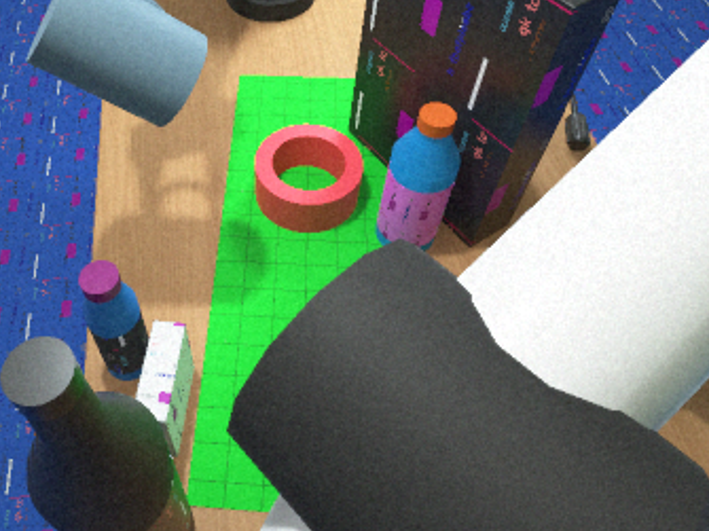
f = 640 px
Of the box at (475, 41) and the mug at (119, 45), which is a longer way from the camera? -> box
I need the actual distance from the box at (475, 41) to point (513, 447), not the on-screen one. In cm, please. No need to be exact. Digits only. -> 41
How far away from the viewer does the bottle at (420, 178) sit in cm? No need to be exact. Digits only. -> 57
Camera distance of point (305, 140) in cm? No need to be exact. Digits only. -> 69
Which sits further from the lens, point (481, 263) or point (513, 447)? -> point (481, 263)
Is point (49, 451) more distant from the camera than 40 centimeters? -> No
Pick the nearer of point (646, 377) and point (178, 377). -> point (646, 377)
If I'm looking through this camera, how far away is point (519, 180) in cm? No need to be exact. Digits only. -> 63
